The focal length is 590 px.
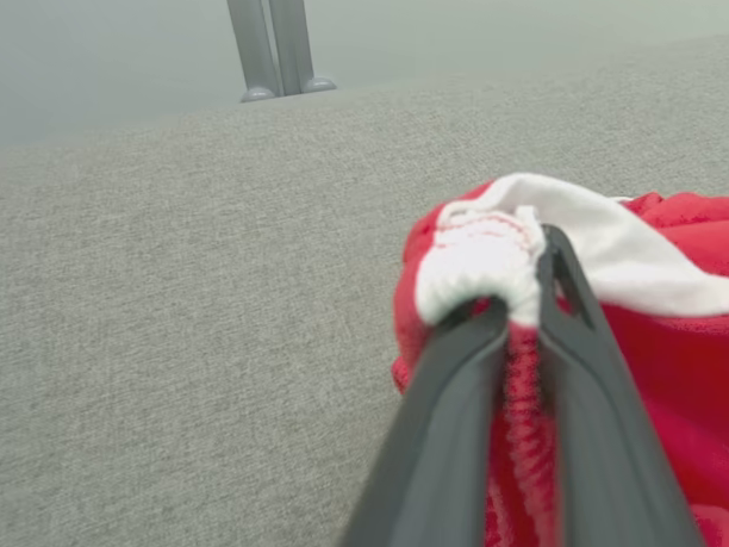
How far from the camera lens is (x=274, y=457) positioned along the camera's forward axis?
0.621ft

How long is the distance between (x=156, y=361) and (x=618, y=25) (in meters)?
0.79

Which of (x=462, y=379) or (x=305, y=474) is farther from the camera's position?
(x=305, y=474)

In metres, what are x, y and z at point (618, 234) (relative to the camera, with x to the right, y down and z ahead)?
(0.045, -0.007, 0.097)

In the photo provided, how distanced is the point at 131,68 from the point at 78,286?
467 mm

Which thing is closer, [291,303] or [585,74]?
[291,303]

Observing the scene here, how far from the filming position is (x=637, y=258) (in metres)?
0.10

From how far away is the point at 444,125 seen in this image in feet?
1.09

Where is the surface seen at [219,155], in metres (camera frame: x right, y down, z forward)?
(-0.075, -0.063, 0.328)

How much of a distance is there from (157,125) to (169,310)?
175mm

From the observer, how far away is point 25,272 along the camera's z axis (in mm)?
263

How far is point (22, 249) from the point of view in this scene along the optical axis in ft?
0.90

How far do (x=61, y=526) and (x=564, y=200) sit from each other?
0.16 metres

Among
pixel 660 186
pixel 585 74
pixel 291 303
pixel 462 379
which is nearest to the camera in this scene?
pixel 462 379

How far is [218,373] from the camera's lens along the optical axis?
0.702ft

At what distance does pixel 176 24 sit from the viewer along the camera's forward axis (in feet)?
2.06

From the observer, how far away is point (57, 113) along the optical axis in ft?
2.15

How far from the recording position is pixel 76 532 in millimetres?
182

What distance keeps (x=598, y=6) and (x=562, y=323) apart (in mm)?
815

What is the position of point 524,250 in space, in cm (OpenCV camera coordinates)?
(2.3, -0.3, 8.2)

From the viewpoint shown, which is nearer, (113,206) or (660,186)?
(660,186)

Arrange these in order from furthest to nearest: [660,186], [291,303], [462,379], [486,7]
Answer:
[486,7] → [660,186] → [291,303] → [462,379]

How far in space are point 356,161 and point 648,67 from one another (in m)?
0.25
